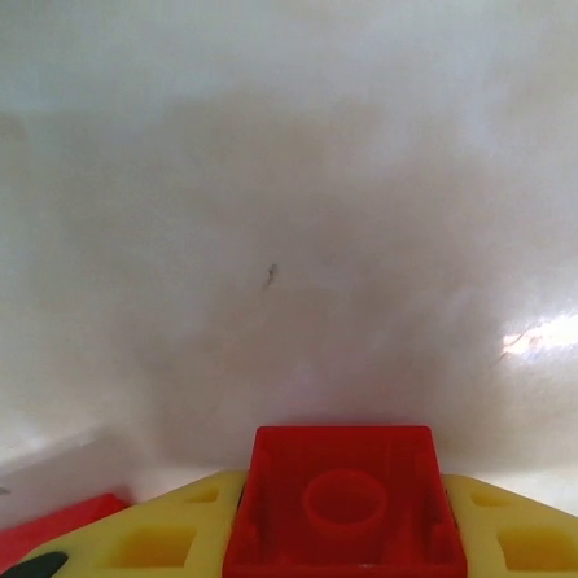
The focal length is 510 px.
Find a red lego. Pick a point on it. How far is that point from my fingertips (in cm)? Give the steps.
Where the fingertips would meet: pixel (345, 501), depth ≈ 9.4 cm
Red lego: pixel (345, 534), depth ≈ 7.3 cm
Forward = object depth - fingertip depth = 7.3 - 9.4 = -2.1 cm
Right of the fingertips ≈ 0.0 cm
Down from the fingertips ≈ -0.3 cm
Total distance = √(forward² + right² + down²) = √((-2.1)² + 0.0² + (-0.3)²) = 2.1 cm
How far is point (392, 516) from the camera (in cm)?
8.1
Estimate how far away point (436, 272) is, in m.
0.09
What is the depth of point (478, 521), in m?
0.07
